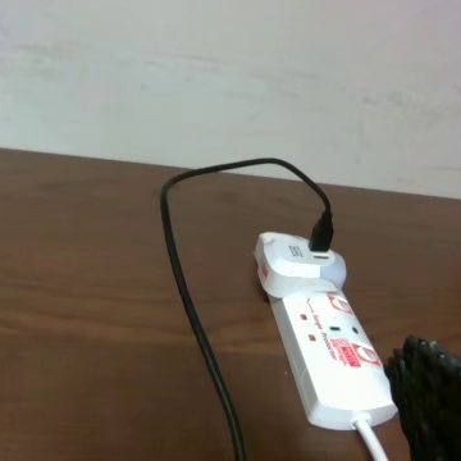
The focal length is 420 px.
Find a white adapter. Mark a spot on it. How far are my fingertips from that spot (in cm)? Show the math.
Where the fingertips would meet: at (177, 380), depth: about 9.5 cm
White adapter: at (342, 383), depth: about 28.4 cm
Forward = object depth - fingertip depth = 28.4 - 9.5 = 18.9 cm
Right of the fingertips: about 11.3 cm
Down from the fingertips: about 7.2 cm
Straight-line distance = sqrt(forward^2 + right^2 + down^2) = sqrt(18.9^2 + 11.3^2 + 7.2^2) = 23.2 cm
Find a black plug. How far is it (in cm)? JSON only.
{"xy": [323, 232], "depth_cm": 37.4}
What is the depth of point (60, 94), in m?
0.562
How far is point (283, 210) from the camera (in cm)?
52.7
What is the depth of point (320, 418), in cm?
27.4
